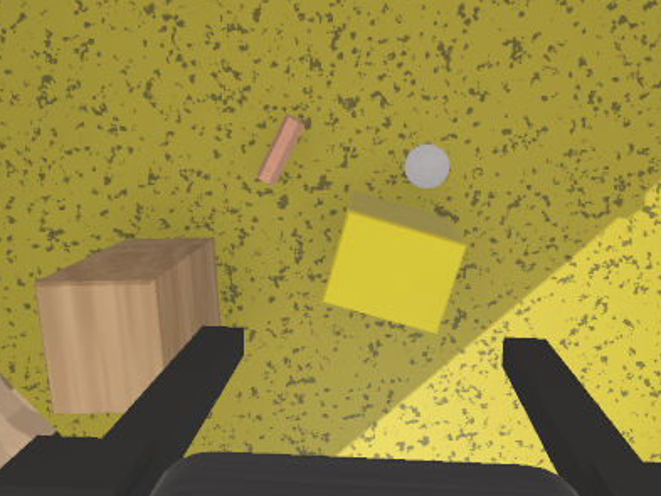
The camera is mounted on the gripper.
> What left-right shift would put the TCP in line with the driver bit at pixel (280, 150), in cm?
4.3 to the left
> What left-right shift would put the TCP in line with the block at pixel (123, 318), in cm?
8.8 to the left
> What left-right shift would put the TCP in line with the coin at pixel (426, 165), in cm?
2.4 to the right
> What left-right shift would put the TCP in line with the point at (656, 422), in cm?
14.4 to the right
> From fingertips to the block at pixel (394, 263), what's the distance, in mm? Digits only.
33
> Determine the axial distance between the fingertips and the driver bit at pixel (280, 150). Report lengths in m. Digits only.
0.064
